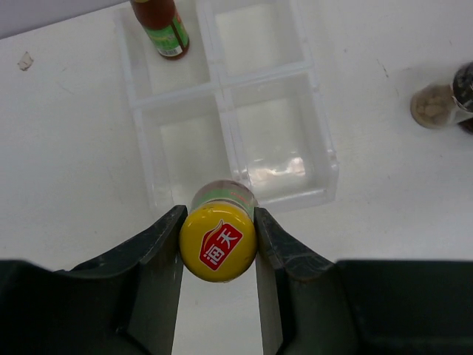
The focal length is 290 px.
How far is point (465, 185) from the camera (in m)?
0.419
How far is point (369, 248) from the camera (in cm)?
42.3
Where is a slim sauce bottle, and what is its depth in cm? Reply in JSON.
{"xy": [158, 16], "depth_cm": 35.7}
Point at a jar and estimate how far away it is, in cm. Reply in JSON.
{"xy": [440, 105], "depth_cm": 37.6}
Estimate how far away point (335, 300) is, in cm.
3.7
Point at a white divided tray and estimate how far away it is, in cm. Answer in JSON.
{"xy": [233, 110], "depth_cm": 37.2}
